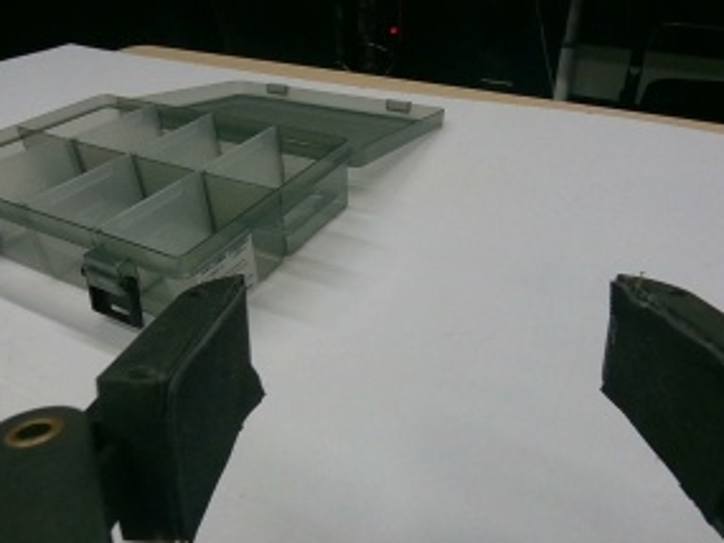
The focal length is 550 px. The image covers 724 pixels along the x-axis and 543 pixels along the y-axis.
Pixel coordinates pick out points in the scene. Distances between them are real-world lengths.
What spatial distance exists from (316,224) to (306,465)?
0.146m

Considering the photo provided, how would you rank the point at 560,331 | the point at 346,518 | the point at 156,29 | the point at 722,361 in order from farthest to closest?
the point at 156,29 → the point at 560,331 → the point at 346,518 → the point at 722,361

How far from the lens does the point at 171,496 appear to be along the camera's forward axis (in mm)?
69

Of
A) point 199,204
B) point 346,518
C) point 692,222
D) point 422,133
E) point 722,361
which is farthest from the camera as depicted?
point 422,133

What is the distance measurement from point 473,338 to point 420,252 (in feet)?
0.227

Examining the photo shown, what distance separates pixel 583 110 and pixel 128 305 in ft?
1.372

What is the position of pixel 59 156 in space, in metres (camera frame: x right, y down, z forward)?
(-0.170, -0.065, 0.316)

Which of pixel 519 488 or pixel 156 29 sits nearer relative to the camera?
pixel 519 488

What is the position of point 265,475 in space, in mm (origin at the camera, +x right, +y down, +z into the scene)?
(-32, 67, 182)

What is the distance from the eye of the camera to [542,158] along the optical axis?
37.2cm

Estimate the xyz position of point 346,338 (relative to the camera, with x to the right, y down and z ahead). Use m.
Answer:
(-0.006, 0.029, 0.235)

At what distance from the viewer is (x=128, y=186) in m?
0.298

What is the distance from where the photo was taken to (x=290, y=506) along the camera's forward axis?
173 mm

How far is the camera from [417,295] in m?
0.256

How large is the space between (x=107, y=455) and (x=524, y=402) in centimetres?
16.6

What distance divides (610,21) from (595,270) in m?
1.484

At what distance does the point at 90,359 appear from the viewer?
0.757 ft

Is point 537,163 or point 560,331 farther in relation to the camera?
point 537,163

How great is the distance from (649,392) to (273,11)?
174.6 cm

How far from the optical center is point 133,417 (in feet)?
0.217

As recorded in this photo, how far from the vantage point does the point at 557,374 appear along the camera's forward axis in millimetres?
212

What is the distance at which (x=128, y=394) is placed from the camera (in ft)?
0.215
